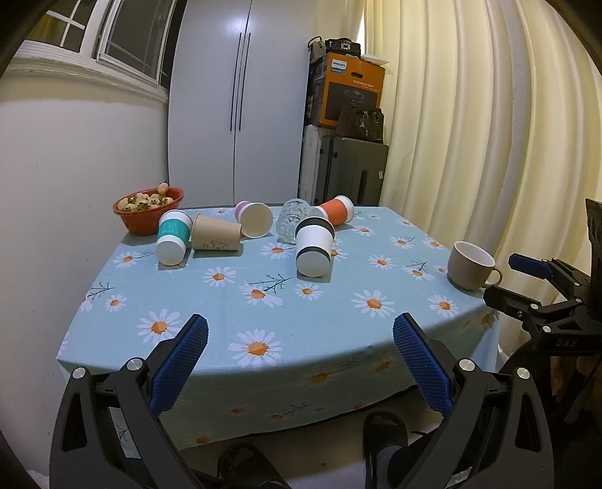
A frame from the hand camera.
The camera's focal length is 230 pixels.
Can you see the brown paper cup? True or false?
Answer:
true
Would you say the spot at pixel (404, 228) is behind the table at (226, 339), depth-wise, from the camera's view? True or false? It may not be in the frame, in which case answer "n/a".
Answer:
true
